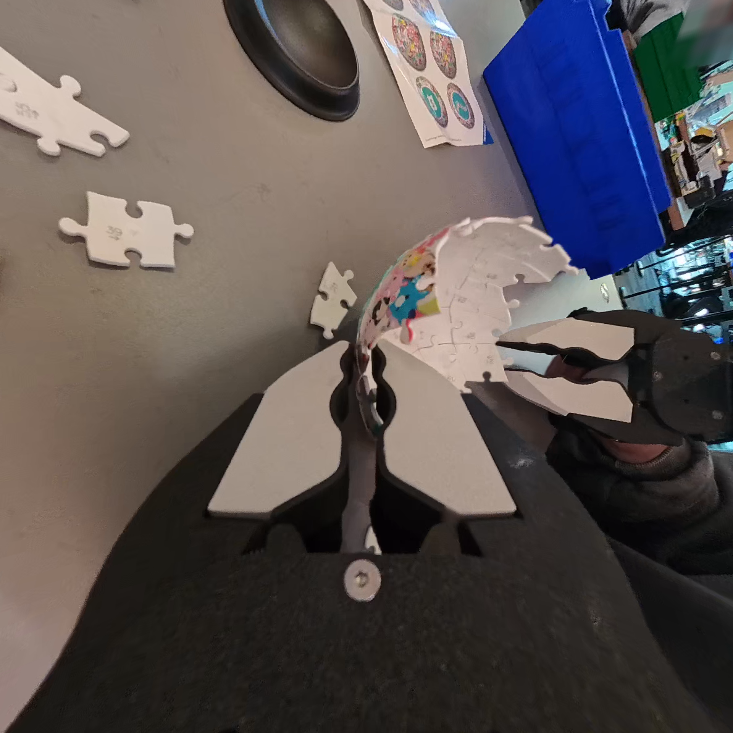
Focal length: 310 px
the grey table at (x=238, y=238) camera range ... 0.150 m
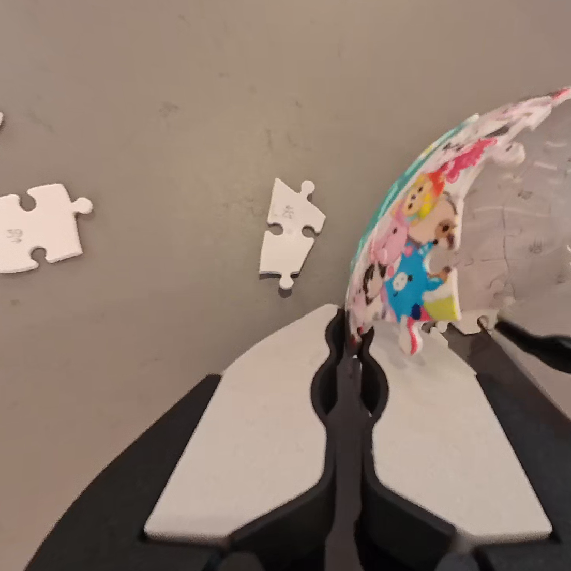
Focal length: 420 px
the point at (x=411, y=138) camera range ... 0.199 m
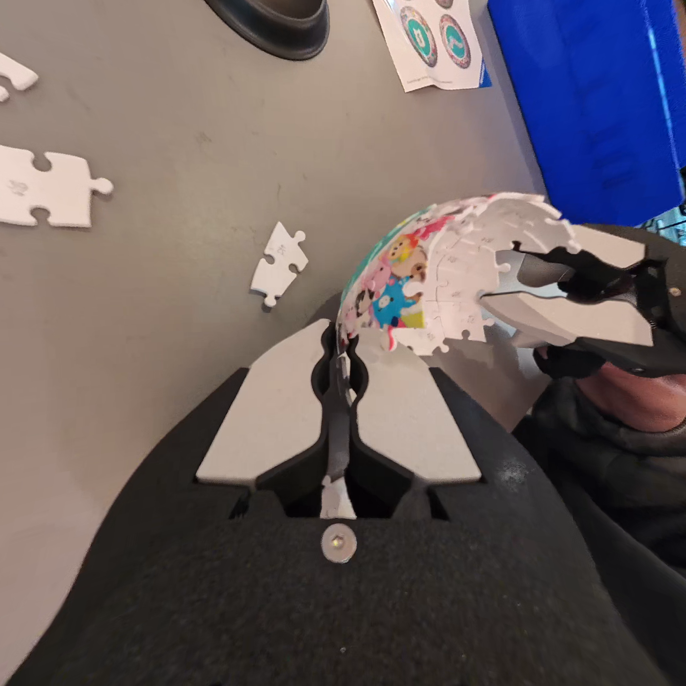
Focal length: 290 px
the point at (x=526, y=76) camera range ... 0.311 m
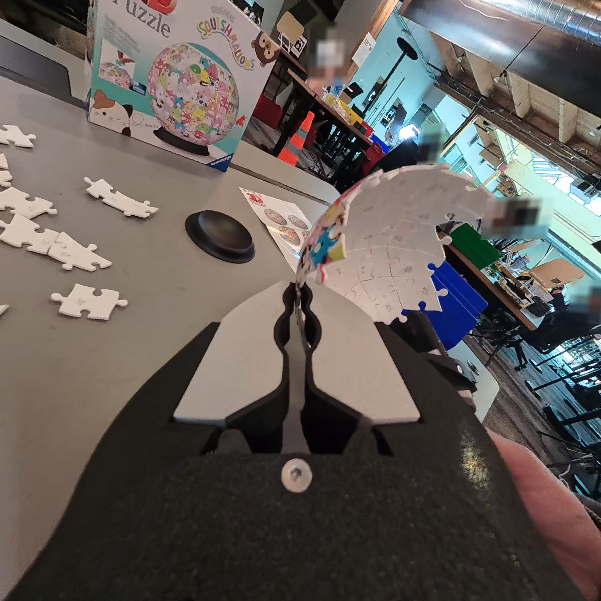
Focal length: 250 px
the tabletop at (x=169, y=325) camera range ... 0.207 m
